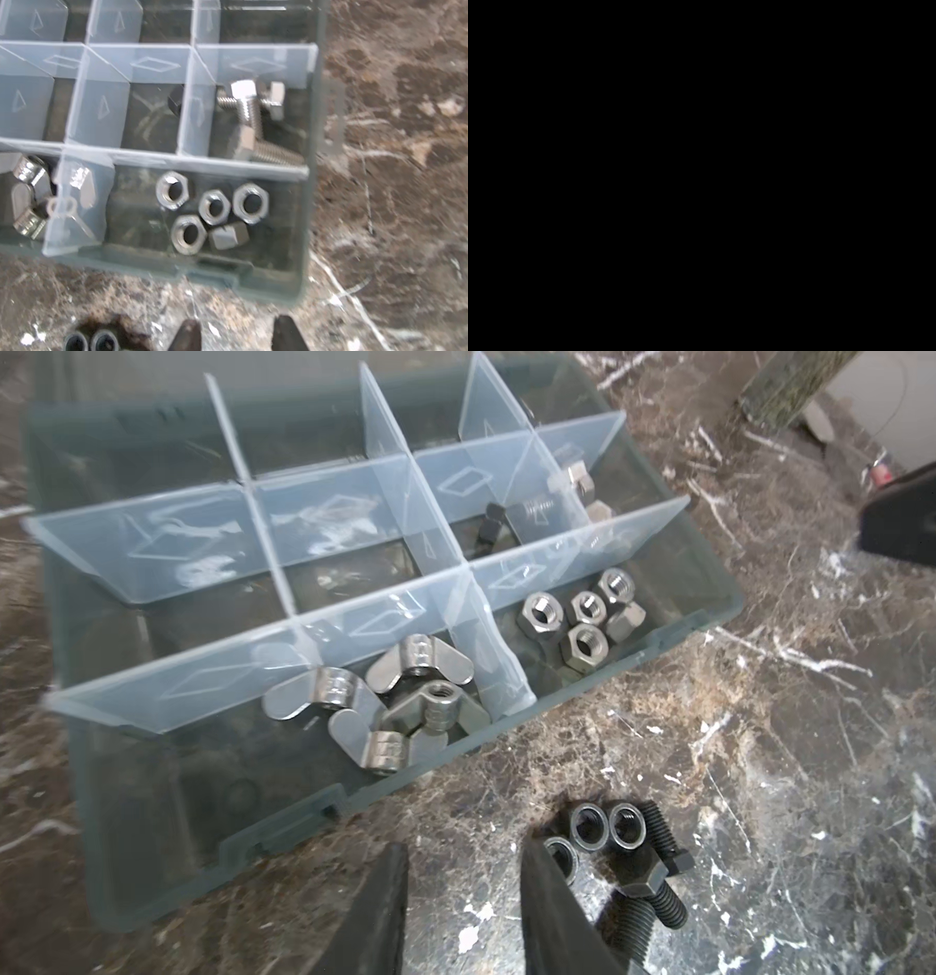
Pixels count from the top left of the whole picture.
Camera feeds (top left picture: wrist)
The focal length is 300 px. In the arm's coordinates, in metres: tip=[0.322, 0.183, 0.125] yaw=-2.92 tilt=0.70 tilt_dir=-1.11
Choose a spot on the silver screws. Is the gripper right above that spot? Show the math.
Silver screws: pixel (251, 116)
Where the gripper would land: (260, 291)
Gap right in the picture ≈ -0.007 m
Gap up in the picture ≈ 0.098 m
Picture right, in the arm's axes = (cos(yaw), sin(yaw)) = (cos(-2.92), sin(-2.92)) = (-0.976, -0.220)
Picture up, in the arm's axes = (-sin(yaw), cos(yaw)) = (0.220, -0.976)
Move = gap right * picture right + gap up * picture up = -0.007 * (-0.976, -0.220) + 0.098 * (0.220, -0.976) = (0.028, -0.094) m
New position = tip + move = (0.322, 0.183) + (0.028, -0.094) = (0.350, 0.089) m
Distance to move = sqrt(0.028^2 + (-0.094)^2) = 0.098 m
Lined up (within 0.02 m)? 0.098 >= 0.02, so no
